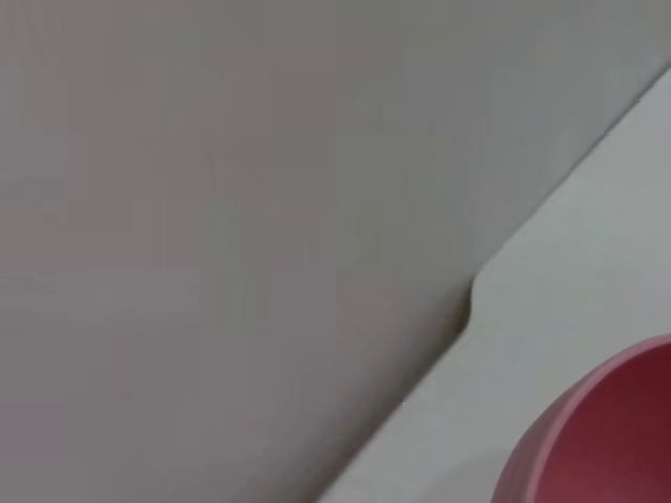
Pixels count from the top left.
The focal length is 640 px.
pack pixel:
No pack in this image.
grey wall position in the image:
[211, 210]
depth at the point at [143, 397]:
28.5 centimeters.
